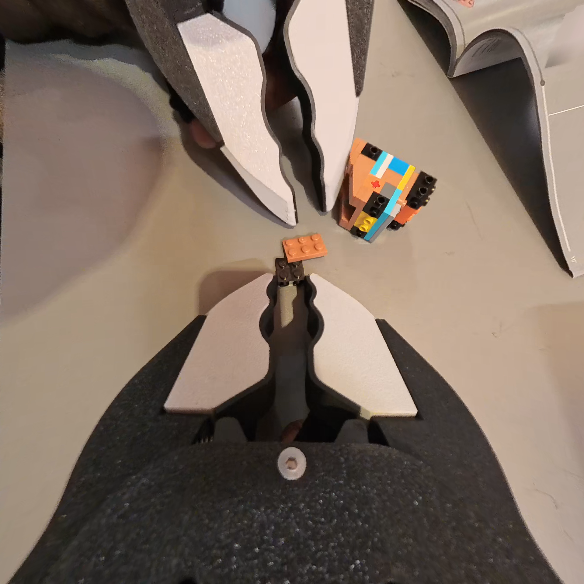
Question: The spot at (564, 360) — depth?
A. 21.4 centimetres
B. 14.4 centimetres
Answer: B.

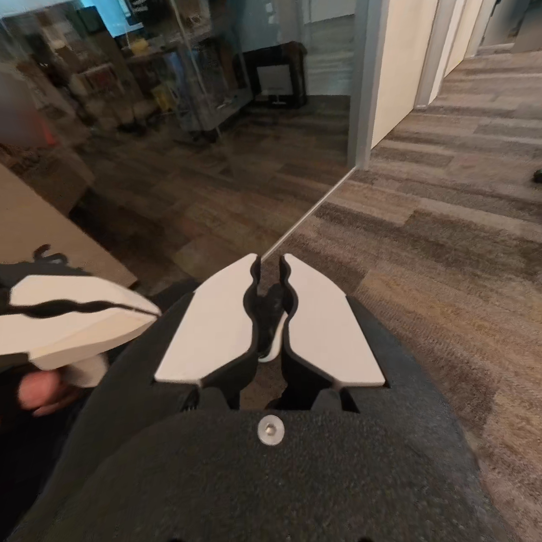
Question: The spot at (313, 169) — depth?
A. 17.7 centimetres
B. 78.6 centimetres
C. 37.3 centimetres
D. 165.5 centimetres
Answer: D.

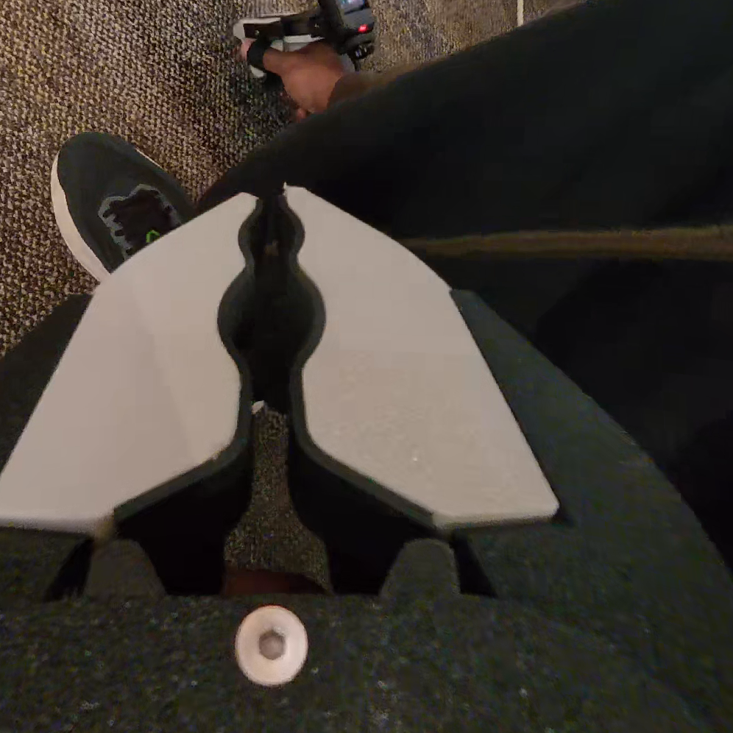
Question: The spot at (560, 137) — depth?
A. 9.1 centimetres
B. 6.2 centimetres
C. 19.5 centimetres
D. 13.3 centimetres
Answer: C.

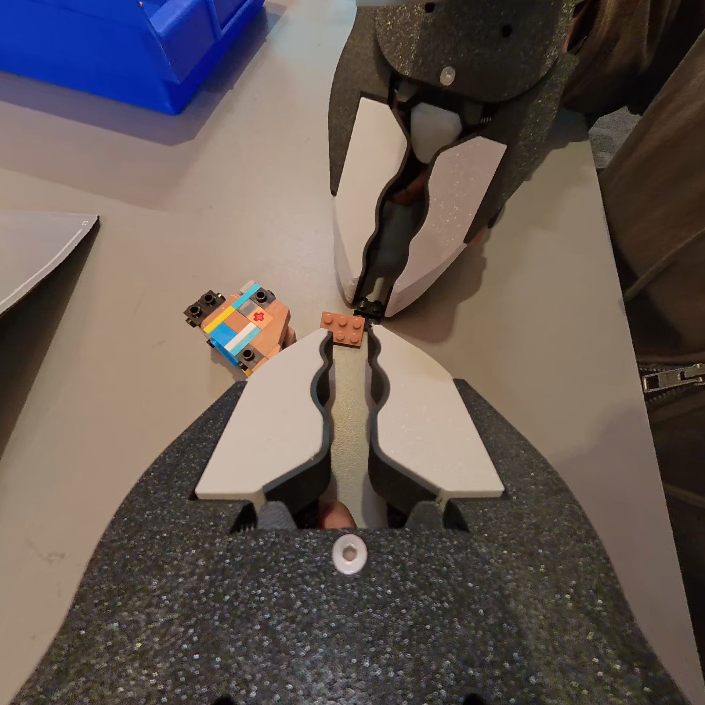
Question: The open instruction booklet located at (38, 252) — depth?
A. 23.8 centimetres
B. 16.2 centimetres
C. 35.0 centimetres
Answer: B.

